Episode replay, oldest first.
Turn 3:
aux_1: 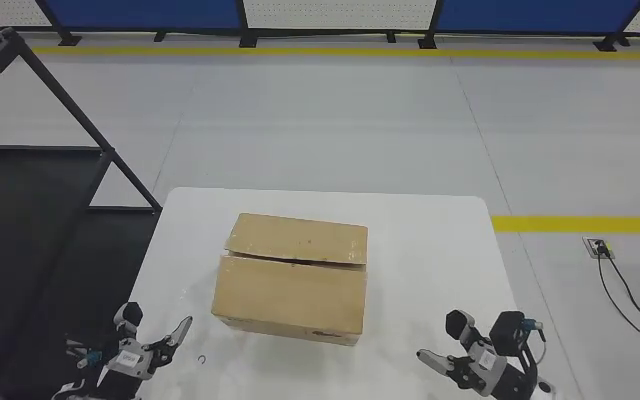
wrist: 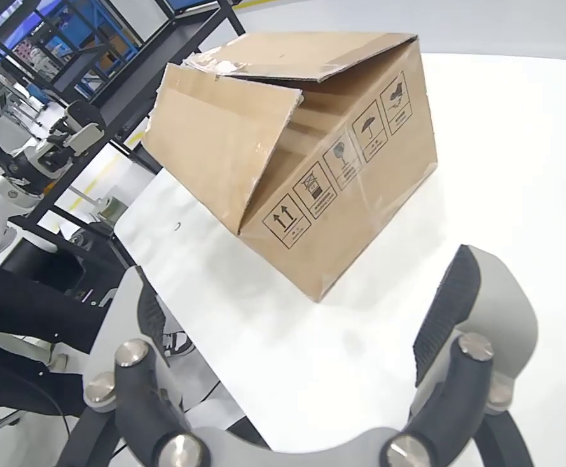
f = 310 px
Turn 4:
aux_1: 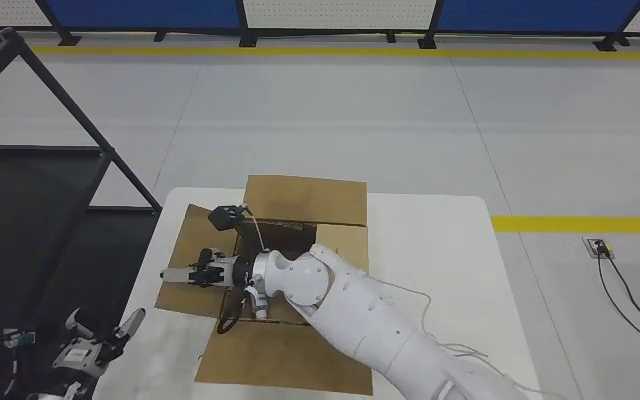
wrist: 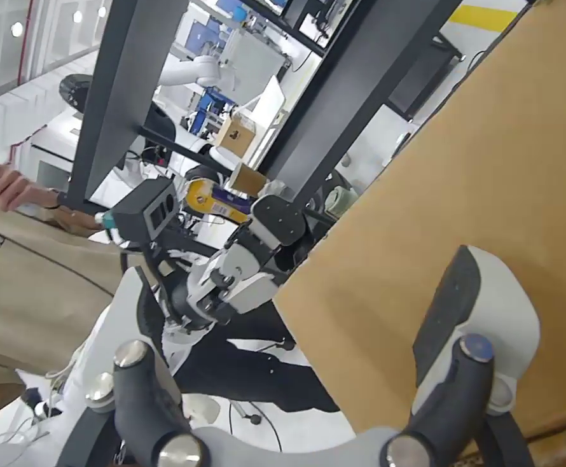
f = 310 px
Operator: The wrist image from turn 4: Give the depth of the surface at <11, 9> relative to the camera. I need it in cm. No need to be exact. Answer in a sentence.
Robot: In camera coordinates, the surface at <11, 9> has a depth of 389 centimeters.
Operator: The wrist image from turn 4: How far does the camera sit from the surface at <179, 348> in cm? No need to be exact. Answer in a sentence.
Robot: Looking through the camera, the surface at <179, 348> is about 36 centimeters away.
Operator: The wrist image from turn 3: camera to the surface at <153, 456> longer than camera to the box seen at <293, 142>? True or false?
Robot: false
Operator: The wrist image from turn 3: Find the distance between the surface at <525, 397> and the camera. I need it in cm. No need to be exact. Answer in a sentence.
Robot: The distance between the lens and the surface at <525, 397> is 22 centimeters.
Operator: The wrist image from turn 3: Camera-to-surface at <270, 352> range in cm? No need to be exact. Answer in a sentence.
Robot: The camera is separated from the surface at <270, 352> by 37 centimeters.
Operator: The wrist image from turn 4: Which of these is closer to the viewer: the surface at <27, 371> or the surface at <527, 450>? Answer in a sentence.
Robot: From the camera's viewpoint, the closer of the surface at <27, 371> and the surface at <527, 450> is the surface at <527, 450>.
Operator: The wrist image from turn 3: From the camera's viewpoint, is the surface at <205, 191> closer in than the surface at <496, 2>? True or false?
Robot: true
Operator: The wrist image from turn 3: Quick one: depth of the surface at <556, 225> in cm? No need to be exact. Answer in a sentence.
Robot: The photo places the surface at <556, 225> at a depth of 27 centimeters.
